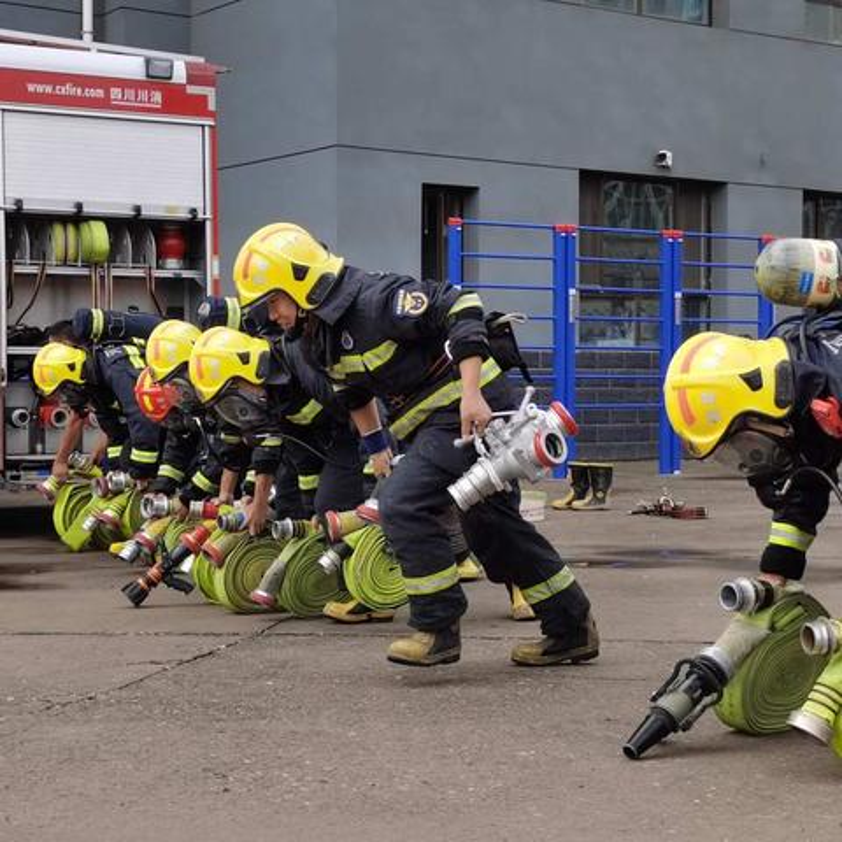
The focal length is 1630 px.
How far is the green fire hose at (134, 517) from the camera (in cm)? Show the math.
Edges: (142, 492), (126, 538)
Actual size: about 32.0 cm
Size in pixels = sqrt((142 - 126)^2 + (538 - 492)^2) = 49 px
Depth = focal length * actual size / size in pixels = 1630 * 32.0 / 49 = 1064.5 cm
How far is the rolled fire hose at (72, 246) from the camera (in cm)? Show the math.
Edges: (71, 223), (72, 263)
Actual size: about 30.2 cm
Size in pixels = sqrt((72 - 71)^2 + (263 - 223)^2) = 40 px
Depth = focal length * actual size / size in pixels = 1630 * 30.2 / 40 = 1230.7 cm
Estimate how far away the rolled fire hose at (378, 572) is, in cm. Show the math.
Edges: (357, 531), (393, 609)
Actual size: about 39.5 cm
Size in pixels = sqrt((393 - 357)^2 + (609 - 531)^2) = 86 px
Depth = focal length * actual size / size in pixels = 1630 * 39.5 / 86 = 748.7 cm
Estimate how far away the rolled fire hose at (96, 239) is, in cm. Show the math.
Edges: (94, 219), (94, 265)
Actual size: about 33.5 cm
Size in pixels = 265 - 219 = 46 px
Depth = focal length * actual size / size in pixels = 1630 * 33.5 / 46 = 1187.1 cm
